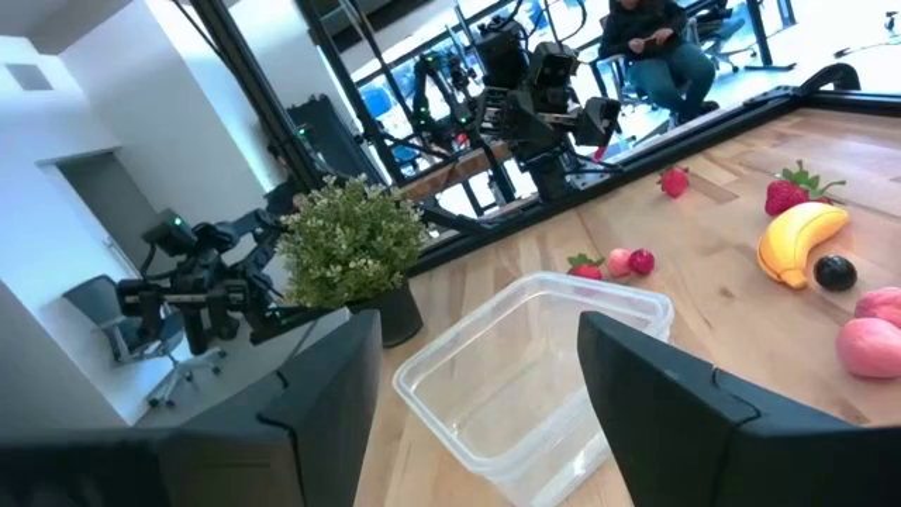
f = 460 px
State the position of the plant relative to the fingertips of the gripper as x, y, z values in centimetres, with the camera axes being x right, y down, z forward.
(-11.4, -3.1, 39.5)

